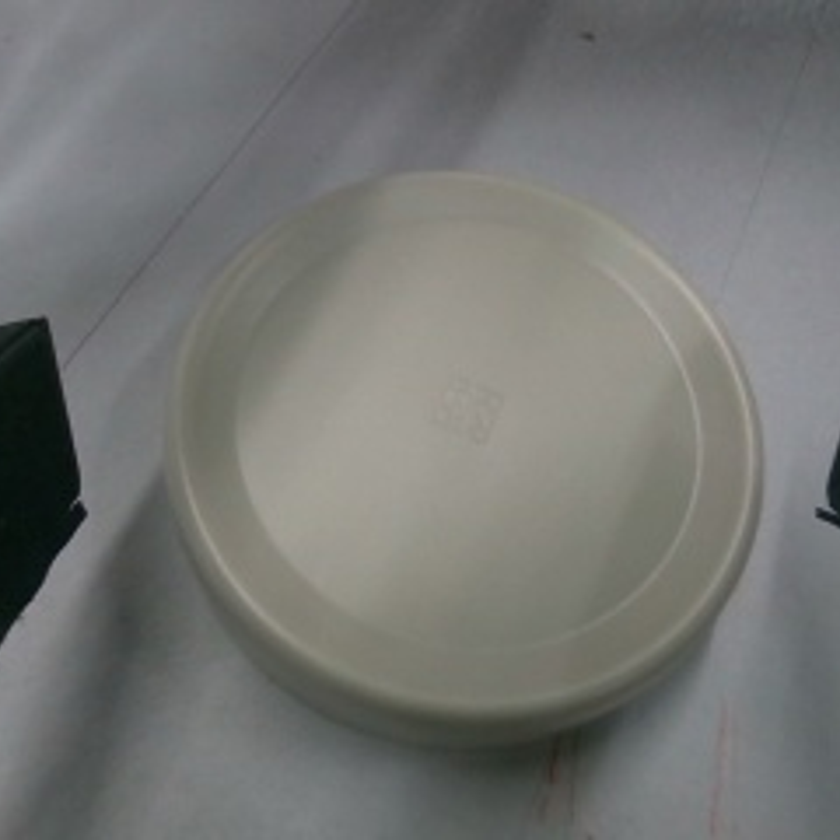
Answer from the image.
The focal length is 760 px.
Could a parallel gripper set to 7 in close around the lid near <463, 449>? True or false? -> True.
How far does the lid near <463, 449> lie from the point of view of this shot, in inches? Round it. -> Approx. 4 in.
